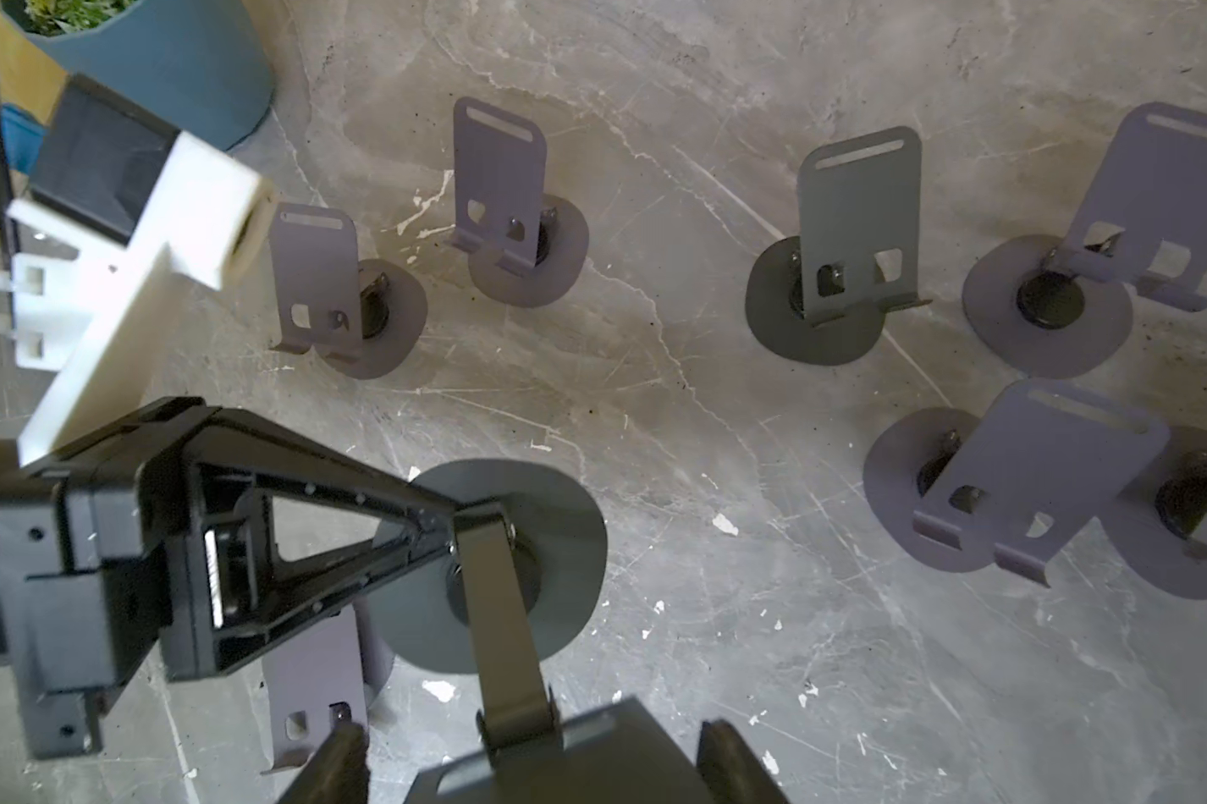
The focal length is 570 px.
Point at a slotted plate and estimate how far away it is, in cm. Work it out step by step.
Position in the image: (1059, 446)
Opposite edges: (976, 428), (1091, 516)
Size in the image = sqrt((1091 - 976)^2 + (516 - 428)^2) = 145 px
Physical size ≈ 6.3 cm
Distance = focal length * physical size / size in the image = 570 * 6.3 / 145 = 24.8 cm
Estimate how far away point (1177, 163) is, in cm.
27.3
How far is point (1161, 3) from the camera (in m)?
0.38
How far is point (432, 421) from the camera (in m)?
0.39
